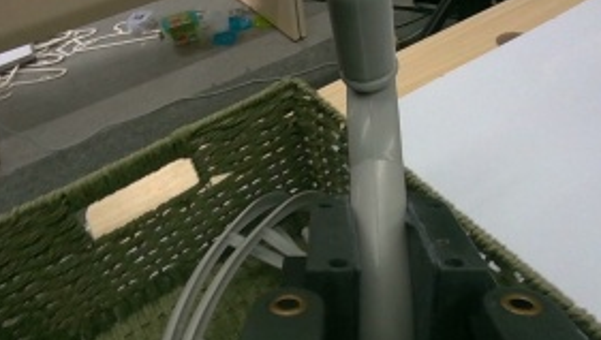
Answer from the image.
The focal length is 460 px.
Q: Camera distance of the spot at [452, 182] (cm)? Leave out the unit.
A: 40.8
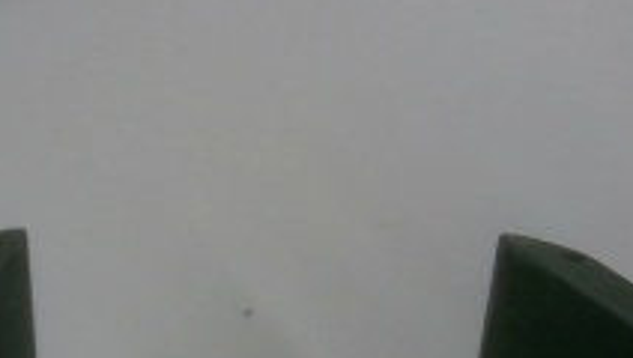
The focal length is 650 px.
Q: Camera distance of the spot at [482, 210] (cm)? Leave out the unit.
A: 23.0
